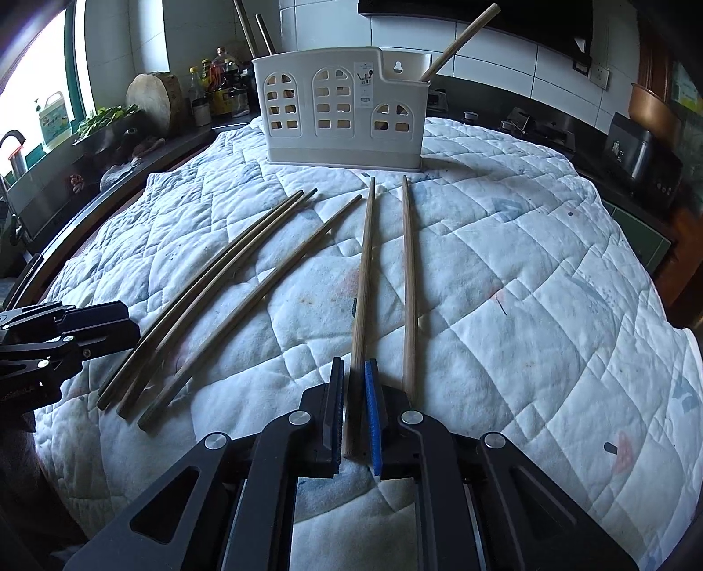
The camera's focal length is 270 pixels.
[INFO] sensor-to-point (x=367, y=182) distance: 0.256 m
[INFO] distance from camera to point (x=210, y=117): 0.701 m
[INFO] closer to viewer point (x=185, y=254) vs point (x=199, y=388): Point (x=199, y=388)
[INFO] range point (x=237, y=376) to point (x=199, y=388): 0.024 m
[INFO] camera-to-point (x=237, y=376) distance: 0.128 m
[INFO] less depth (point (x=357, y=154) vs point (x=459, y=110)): Point (x=357, y=154)
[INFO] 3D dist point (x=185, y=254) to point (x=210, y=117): 0.868 m
